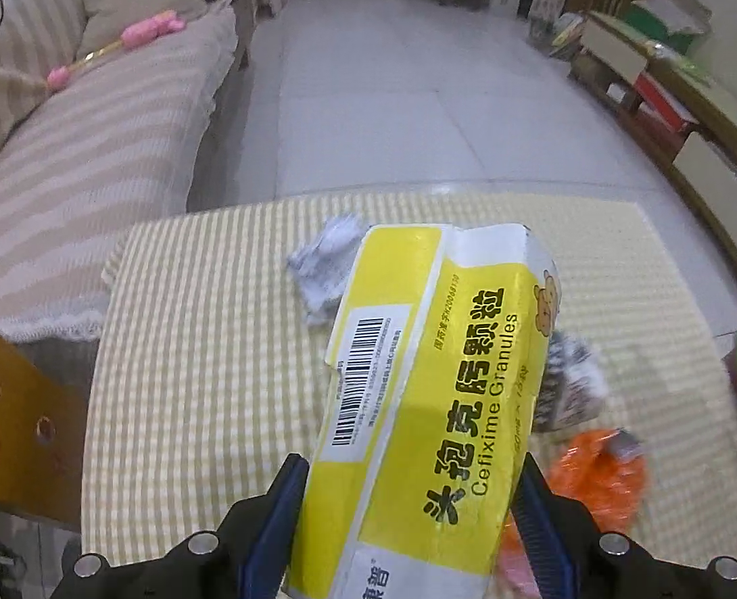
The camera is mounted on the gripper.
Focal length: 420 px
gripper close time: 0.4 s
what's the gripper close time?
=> The gripper close time is 0.4 s.
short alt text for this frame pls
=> Gripper holding a Cefixime Granules box
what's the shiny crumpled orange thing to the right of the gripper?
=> It looks like a crumpled orange plastic wrapper or bag.
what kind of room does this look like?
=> a living room
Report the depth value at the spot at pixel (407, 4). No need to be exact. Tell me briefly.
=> Relative to the camera, the spot at pixel (407, 4) sits at a depth of 239 cm.
